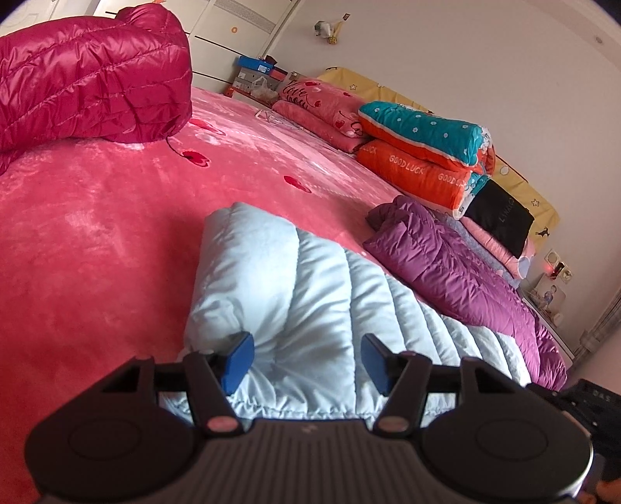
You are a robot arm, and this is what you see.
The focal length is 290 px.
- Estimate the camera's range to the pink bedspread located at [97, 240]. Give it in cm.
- Its depth is about 16.5 centimetres.
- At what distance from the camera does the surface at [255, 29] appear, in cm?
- That's 185.1 centimetres.
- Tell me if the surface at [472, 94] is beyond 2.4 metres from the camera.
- No.
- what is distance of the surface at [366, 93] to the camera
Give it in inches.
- Estimated at 68.3 inches.
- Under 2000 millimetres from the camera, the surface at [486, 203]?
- Yes.
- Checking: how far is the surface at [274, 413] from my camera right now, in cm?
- 12.5 centimetres, roughly.
